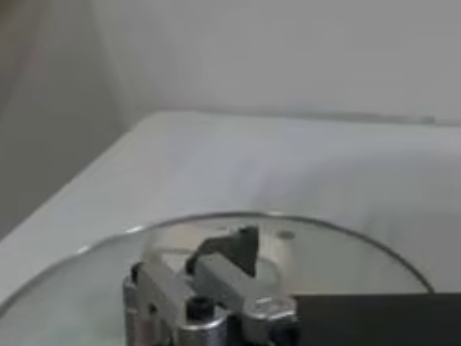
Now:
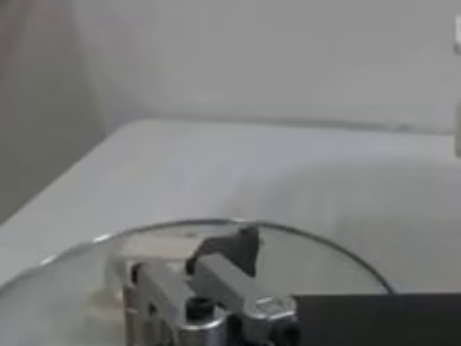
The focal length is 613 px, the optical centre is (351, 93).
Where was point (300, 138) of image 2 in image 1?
[324, 129]
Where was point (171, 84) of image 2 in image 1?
[194, 75]
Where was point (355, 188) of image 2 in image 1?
[383, 179]
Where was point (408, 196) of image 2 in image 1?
[436, 187]
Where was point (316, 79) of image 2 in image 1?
[340, 69]
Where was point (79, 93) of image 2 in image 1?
[101, 85]
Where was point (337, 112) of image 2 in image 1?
[360, 103]
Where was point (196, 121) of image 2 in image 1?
[218, 112]
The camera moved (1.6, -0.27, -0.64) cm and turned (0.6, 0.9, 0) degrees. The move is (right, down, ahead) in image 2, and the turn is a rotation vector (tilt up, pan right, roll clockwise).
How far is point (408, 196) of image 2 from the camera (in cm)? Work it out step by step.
Same point in image 1: (436, 187)
Lens distortion: small
Without the rotation = (436, 187) rotated by (-0.6, -0.9, 0) degrees = (426, 193)
Disparity in x = 426 - 408 = 18 px
Pixels from centre = 426 - 351 = 75 px
Depth = (focal length * move right - pixels from centre * move ahead) / disparity = (613 * 1.6 - 75 * (-0.64)) / 18 = (980.8 - (-48)) / 18 = 1028.8 / 18 = 57.2 cm
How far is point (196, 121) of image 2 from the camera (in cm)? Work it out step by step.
Same point in image 1: (218, 112)
Lens distortion: small
Without the rotation = (218, 112) rotated by (-0.6, -0.9, 0) degrees = (208, 119)
Disparity in x = 208 - 196 = 12 px
Pixels from centre = 208 - 351 = -143 px
Depth = (focal length * move right - pixels from centre * move ahead) / disparity = (613 * 1.6 - (-143) * (-0.64)) / 12 = (980.8 - 91.52) / 12 = 889.28 / 12 = 74.1 cm
